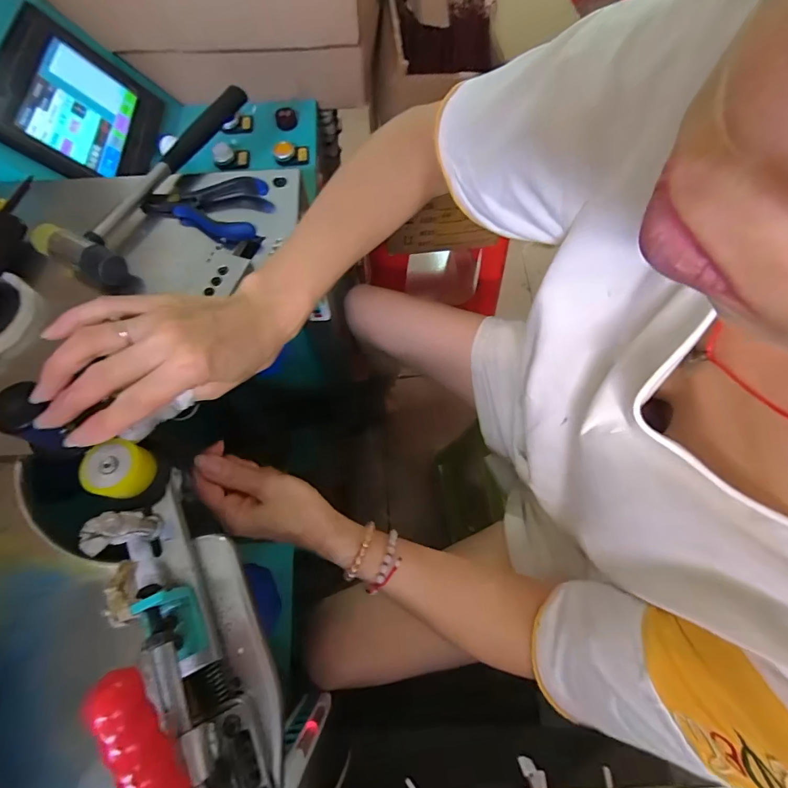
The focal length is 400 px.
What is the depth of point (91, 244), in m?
0.38
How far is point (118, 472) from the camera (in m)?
0.25
